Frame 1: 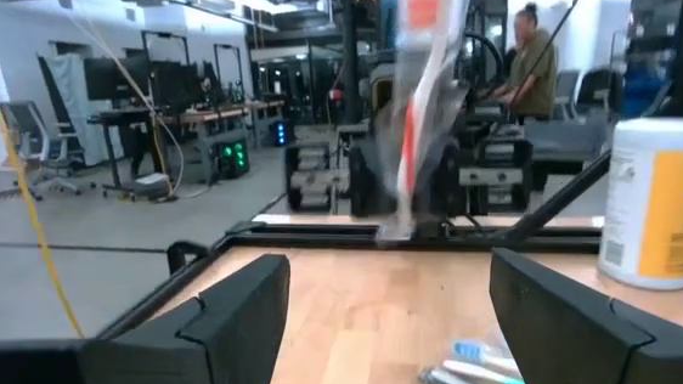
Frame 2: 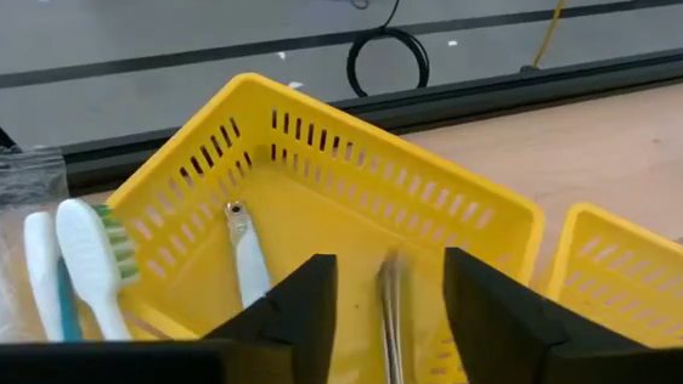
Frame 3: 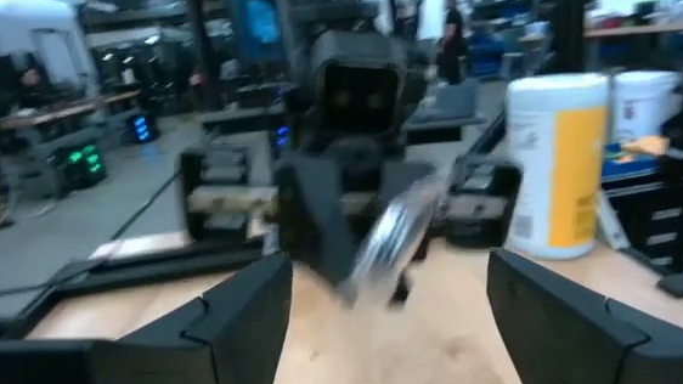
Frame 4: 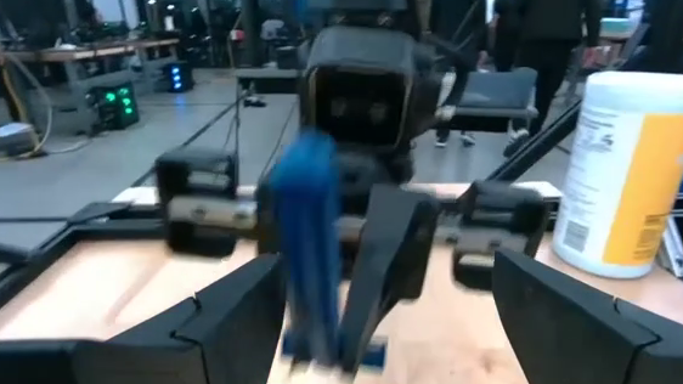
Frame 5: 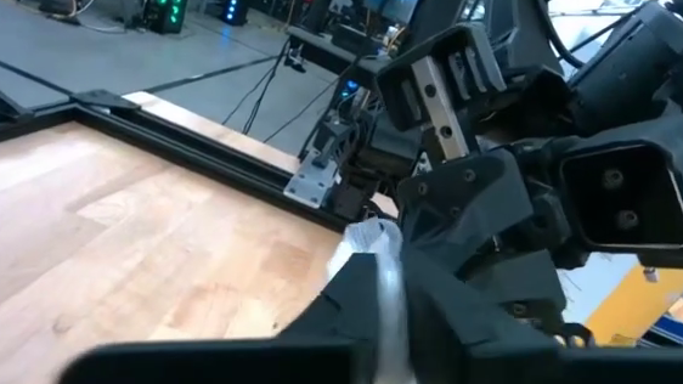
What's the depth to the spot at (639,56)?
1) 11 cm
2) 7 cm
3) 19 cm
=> 3) 19 cm
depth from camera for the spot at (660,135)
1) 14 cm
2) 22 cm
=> 1) 14 cm
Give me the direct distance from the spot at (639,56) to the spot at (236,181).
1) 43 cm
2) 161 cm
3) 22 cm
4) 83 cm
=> 1) 43 cm
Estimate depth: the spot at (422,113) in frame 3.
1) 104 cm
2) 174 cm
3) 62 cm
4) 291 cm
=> 1) 104 cm
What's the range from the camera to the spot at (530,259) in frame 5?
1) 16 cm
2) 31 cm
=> 1) 16 cm
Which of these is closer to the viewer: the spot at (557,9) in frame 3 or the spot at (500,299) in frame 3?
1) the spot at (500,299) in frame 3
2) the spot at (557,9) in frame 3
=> 1) the spot at (500,299) in frame 3
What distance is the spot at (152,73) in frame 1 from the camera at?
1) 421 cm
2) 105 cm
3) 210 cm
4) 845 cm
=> 1) 421 cm
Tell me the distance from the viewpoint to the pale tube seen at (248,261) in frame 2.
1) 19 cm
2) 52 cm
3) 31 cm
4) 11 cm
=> 1) 19 cm
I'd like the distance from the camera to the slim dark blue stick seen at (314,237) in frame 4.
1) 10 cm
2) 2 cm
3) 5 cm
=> 1) 10 cm
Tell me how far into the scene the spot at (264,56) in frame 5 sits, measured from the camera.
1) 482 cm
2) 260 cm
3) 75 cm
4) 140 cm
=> 1) 482 cm
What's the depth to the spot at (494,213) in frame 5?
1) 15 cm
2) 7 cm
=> 1) 15 cm
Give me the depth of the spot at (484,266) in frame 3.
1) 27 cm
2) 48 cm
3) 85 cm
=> 2) 48 cm
